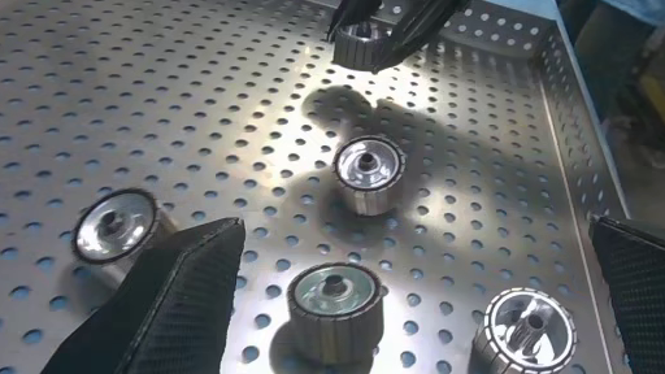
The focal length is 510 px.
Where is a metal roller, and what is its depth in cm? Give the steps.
Location: (526, 336)
Edge pixels: (482, 323), (569, 360)
Size in pixels = √((569 − 482)² + (360 − 323)²) = 95 px
Real size ≈ 3.4 cm
Depth = focal length × real size ÷ size in pixels = 510 × 3.4 ÷ 95 = 18.3 cm
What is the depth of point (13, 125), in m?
0.251
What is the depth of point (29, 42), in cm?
30.4
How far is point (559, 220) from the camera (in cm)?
29.0
